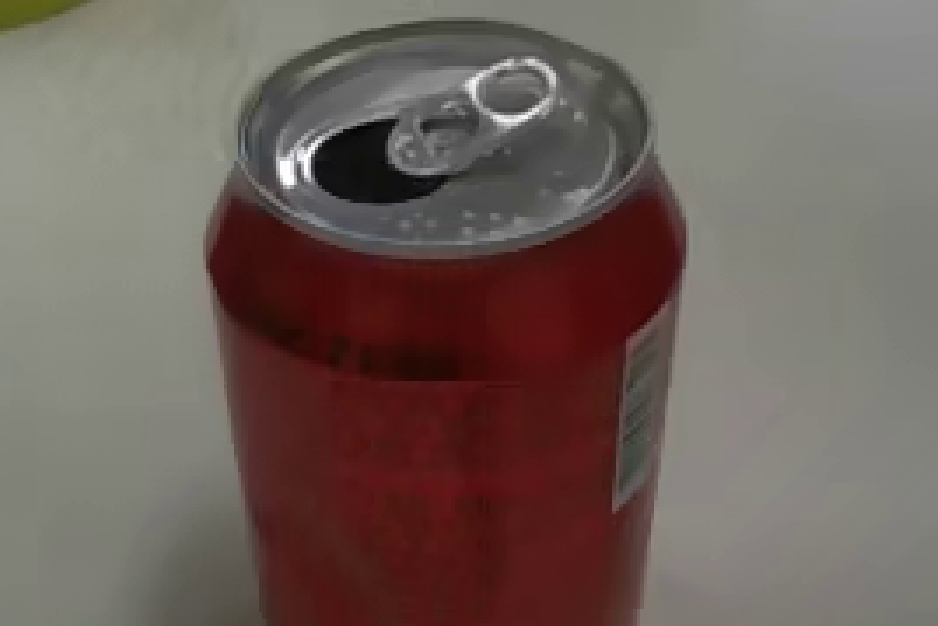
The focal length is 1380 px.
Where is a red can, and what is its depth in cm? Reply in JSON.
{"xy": [449, 319], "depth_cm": 16.7}
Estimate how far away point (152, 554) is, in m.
0.293
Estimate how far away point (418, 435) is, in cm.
17.5
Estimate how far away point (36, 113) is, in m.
0.425
